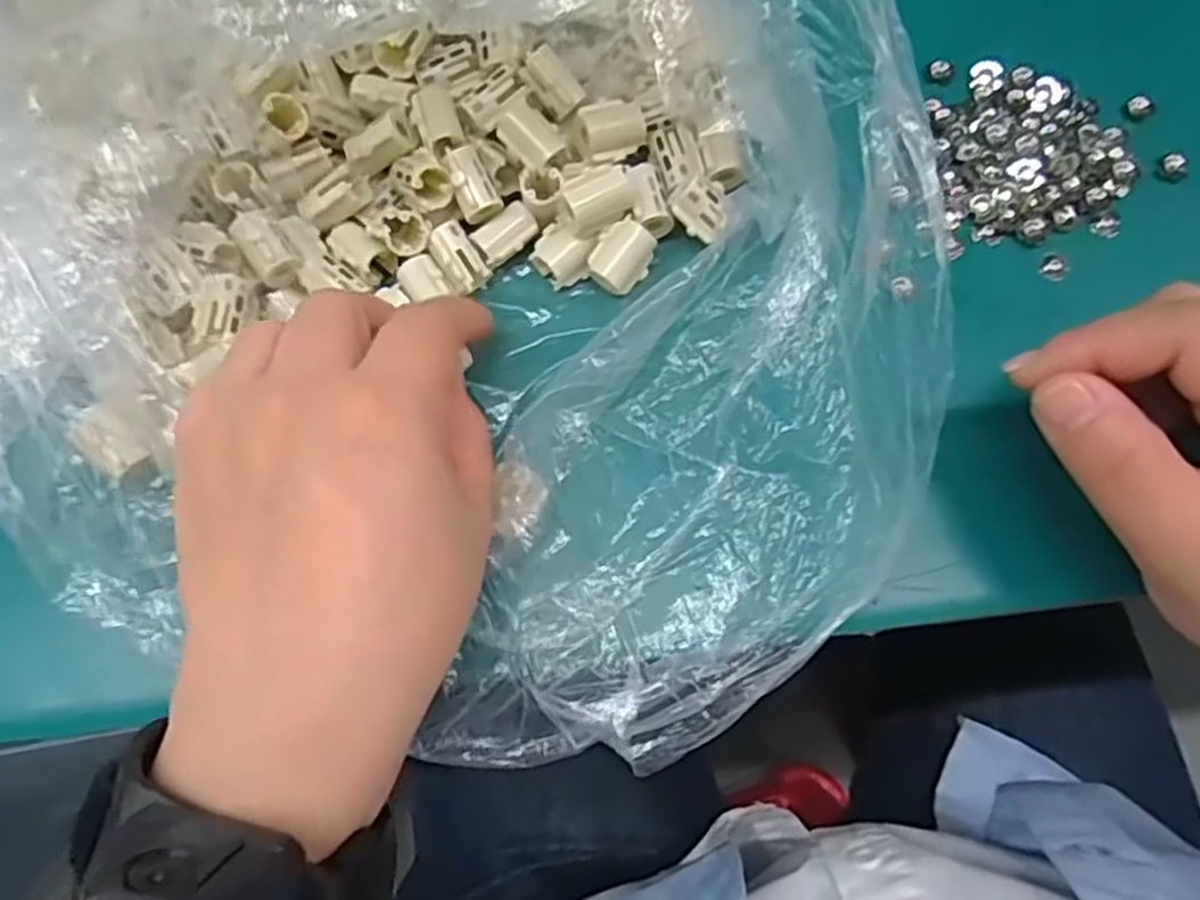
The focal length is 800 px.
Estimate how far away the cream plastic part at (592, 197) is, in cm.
26.1
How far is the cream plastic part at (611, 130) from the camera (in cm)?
27.1
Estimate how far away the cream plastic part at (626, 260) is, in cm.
26.7
